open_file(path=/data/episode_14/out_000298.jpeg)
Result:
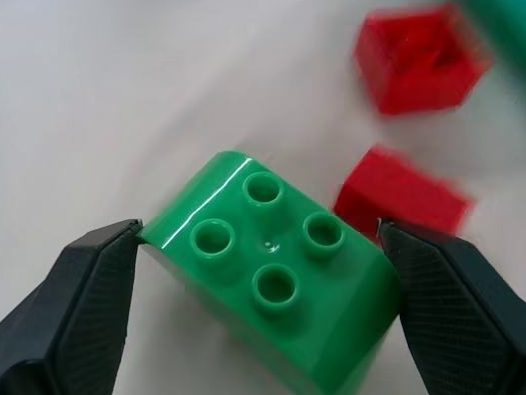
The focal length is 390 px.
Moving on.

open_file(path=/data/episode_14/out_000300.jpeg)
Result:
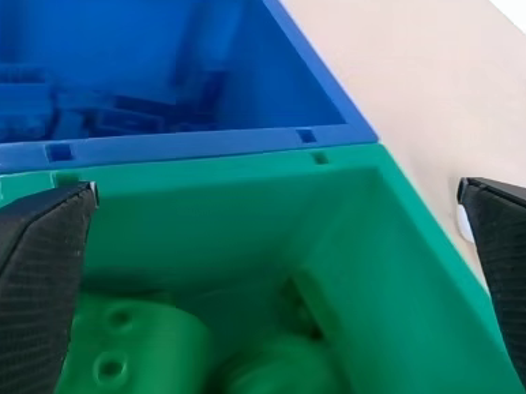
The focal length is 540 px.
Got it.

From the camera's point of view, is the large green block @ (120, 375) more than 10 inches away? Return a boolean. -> False
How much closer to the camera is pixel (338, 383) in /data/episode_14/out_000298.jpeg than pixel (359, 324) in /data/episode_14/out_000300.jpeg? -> 5.4 inches
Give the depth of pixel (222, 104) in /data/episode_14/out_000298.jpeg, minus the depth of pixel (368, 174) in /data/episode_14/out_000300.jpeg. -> -1.9 inches
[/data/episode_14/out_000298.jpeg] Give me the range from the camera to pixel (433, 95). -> 5.5 inches
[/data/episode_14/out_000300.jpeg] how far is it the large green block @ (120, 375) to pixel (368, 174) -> 4.3 inches
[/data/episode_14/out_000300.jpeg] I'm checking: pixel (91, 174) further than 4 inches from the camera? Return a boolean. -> True
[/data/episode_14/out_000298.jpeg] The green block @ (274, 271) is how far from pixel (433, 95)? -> 3.8 inches
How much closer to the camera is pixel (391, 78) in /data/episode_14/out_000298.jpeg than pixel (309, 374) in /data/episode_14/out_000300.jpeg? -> 2.7 inches
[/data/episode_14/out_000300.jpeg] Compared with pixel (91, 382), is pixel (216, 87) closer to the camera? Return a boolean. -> False
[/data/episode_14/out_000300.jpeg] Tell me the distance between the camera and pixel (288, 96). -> 9.5 inches
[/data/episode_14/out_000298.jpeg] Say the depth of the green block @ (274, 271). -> 3.2 inches
